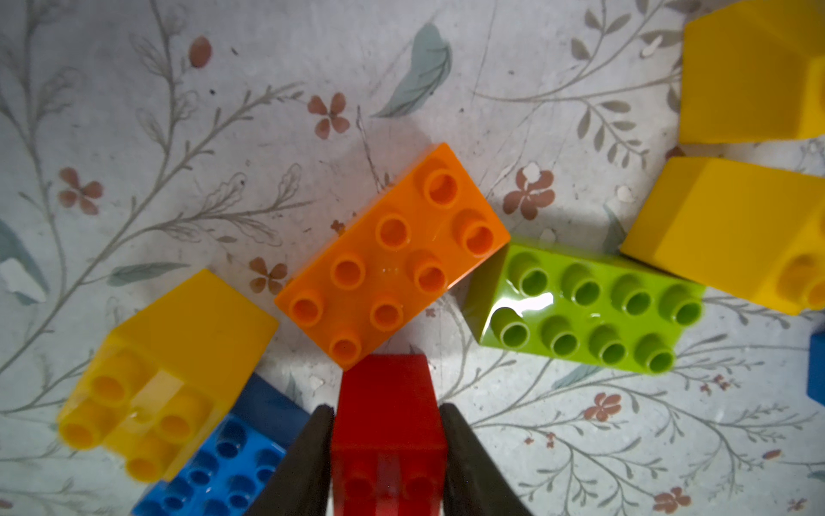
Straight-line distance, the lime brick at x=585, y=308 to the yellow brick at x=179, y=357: five inches.
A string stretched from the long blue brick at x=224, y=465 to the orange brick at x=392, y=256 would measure four inches.
